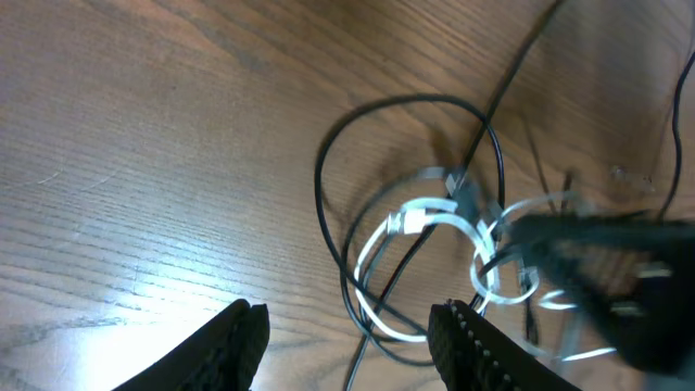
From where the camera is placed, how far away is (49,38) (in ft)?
0.64

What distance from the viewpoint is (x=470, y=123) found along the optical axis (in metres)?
0.30

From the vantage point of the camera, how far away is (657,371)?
140 millimetres

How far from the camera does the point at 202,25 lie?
0.723 feet

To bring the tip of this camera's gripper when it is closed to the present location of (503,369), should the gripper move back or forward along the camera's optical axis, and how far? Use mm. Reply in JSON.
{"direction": "back", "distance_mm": 34}

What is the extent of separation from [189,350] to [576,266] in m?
0.18

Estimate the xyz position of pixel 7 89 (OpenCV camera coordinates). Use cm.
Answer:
(-18.9, -5.8, 19.3)

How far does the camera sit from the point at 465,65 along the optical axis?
11.47 inches

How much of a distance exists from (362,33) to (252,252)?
0.585 ft

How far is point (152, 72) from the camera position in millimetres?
215

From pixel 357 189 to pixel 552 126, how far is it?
0.21 meters

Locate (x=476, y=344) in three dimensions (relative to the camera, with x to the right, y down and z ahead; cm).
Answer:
(2.6, 3.1, 7.3)

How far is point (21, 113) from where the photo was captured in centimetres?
19.6

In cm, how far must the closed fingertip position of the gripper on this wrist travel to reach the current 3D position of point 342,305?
20.0

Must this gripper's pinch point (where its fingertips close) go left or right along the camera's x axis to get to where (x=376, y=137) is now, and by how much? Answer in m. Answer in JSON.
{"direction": "right", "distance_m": 0.021}

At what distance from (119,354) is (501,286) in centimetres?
32.3

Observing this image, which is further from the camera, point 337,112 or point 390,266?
point 390,266

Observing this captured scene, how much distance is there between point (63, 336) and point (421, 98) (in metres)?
0.30

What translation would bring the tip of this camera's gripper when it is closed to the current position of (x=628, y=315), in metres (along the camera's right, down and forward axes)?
(0.121, 0.018, 0.056)

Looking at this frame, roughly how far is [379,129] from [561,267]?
6.13 inches

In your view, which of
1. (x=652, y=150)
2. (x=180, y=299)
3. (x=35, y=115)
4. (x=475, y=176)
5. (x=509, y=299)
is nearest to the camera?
(x=35, y=115)

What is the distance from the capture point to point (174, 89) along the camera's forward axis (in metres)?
0.22

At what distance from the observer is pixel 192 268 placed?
0.795 ft

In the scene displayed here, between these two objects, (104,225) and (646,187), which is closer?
(104,225)

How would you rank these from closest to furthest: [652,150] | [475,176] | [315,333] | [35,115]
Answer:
[35,115] → [315,333] → [475,176] → [652,150]

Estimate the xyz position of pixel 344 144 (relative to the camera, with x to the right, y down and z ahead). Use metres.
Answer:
(-0.004, -0.038, 0.266)

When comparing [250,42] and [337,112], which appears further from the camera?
[337,112]
